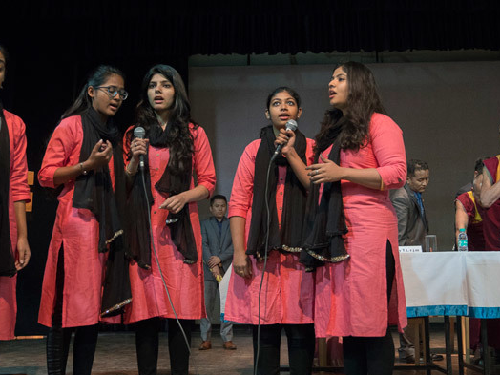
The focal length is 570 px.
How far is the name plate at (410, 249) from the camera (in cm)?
311.5
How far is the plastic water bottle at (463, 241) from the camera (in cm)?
339.2
